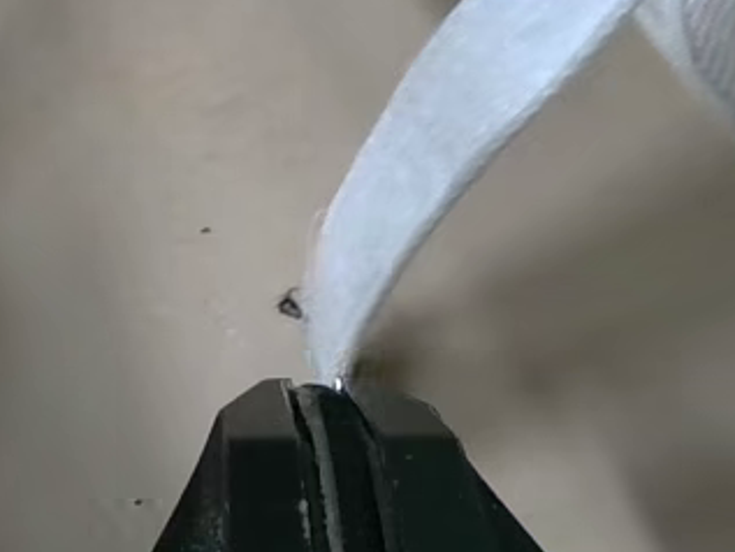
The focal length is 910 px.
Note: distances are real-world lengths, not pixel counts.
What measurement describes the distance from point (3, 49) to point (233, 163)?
93 mm

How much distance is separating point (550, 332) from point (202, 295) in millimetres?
66

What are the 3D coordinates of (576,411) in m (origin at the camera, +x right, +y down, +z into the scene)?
(0.025, 0.017, 0.117)

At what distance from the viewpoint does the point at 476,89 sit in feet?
0.278

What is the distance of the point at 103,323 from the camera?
17.1 centimetres

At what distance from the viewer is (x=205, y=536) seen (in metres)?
0.067

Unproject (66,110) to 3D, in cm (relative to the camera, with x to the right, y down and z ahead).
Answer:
(-6.8, -3.7, 19.9)

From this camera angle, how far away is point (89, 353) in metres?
0.170

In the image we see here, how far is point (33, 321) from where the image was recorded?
18.2 centimetres

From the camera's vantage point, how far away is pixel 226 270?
16.0 cm

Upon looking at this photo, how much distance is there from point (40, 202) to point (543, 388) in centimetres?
12.3

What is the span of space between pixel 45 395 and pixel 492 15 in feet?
0.412

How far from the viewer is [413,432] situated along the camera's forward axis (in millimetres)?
77

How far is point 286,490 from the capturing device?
0.069 m

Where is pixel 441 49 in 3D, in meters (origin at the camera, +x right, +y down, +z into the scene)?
(0.006, -0.021, 0.086)

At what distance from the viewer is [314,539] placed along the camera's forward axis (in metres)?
0.065

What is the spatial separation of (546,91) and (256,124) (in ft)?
0.306
